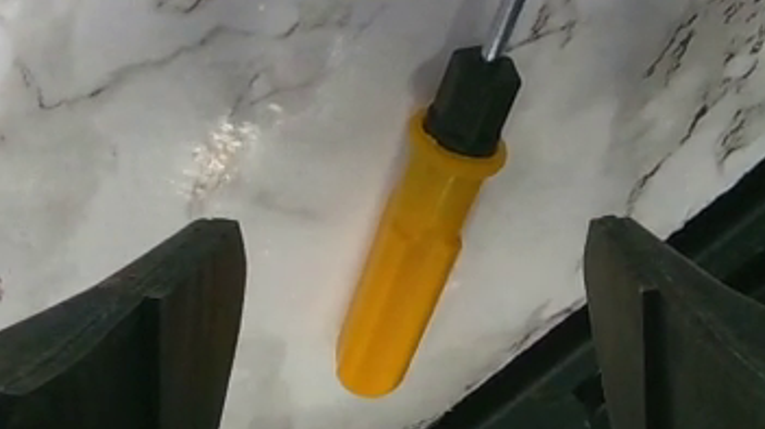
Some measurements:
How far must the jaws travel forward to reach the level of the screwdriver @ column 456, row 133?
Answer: 1.7 cm
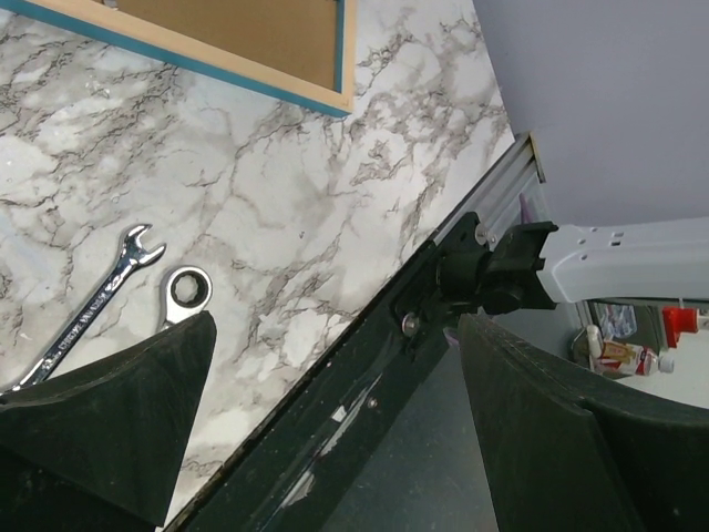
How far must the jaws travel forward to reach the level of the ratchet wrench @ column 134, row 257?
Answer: 11.9 cm
